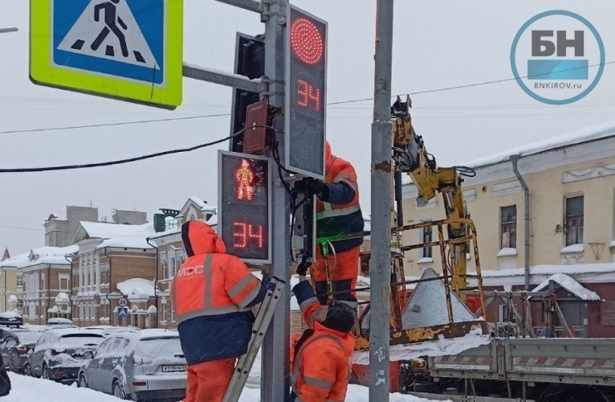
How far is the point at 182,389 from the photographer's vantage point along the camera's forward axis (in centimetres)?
1391

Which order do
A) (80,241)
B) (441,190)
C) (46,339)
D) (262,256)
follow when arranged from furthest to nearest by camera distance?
1. (80,241)
2. (46,339)
3. (441,190)
4. (262,256)

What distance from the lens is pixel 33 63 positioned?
193 inches

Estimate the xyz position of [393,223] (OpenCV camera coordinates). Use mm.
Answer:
(798, 204, 7551)

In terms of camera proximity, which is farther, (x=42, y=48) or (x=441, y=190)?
(x=441, y=190)

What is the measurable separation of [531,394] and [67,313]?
6949 centimetres

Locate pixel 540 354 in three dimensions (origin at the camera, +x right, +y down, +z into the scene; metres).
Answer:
(3.17, 2.08, 11.10)

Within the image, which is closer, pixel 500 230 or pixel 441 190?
pixel 441 190

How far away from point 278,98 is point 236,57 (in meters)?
0.56

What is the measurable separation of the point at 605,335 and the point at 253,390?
14.1 m

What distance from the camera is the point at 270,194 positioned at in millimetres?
5969

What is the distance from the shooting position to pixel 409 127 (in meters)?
8.33

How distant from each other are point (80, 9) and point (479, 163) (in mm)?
23846

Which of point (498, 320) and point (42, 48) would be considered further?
point (498, 320)

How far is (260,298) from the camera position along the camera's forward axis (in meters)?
5.64

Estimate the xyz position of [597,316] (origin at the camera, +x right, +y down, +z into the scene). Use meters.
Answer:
(8.34, 3.31, 23.45)

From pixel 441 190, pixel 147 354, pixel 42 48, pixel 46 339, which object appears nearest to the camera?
pixel 42 48

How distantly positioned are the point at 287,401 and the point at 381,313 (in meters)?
1.22

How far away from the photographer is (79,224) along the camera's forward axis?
71062 millimetres

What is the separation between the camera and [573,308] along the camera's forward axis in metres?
23.7

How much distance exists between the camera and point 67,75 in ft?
16.5

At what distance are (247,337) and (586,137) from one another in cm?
2048

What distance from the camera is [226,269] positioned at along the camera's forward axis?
5422mm
